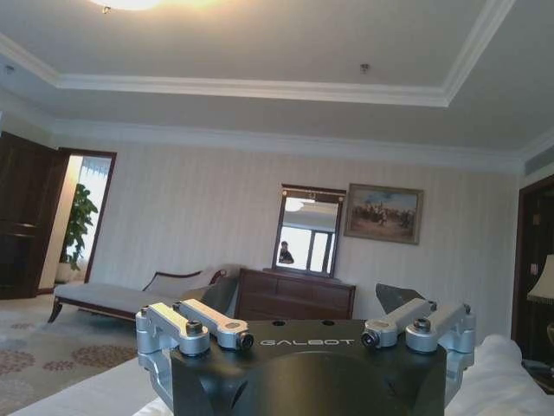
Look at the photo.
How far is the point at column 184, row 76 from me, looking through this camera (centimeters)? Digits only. 322.7
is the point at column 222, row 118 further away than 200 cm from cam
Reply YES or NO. YES
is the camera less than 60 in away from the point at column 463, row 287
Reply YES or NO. NO
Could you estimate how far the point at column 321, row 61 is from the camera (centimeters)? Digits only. 269.0
